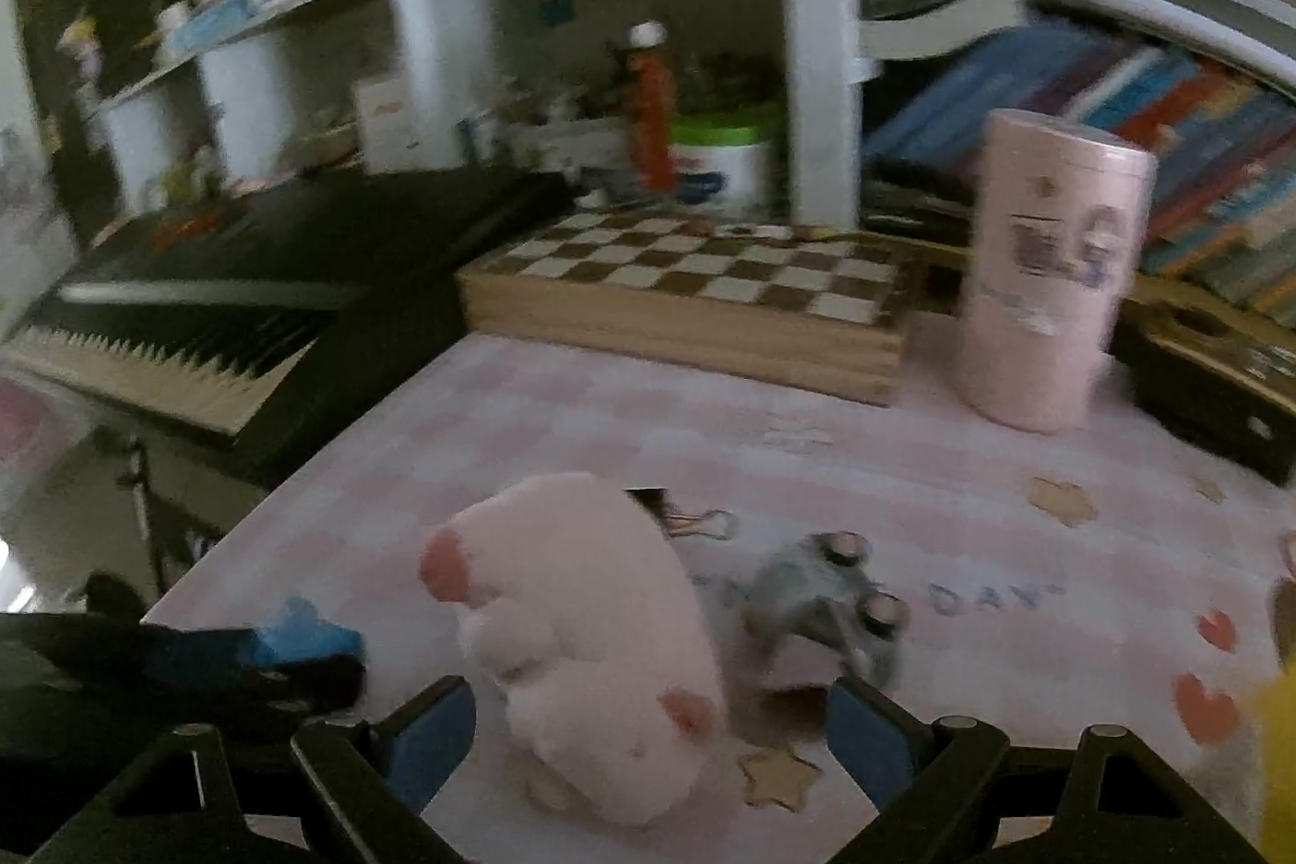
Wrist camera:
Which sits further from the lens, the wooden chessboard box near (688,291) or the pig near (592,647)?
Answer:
The wooden chessboard box
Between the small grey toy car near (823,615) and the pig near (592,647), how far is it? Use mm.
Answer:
About 75 millimeters
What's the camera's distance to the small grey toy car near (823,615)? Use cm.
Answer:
About 20.9 centimeters
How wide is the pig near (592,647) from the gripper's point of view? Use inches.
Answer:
About 2.5 inches
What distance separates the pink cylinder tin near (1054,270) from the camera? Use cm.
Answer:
About 27.4 centimeters
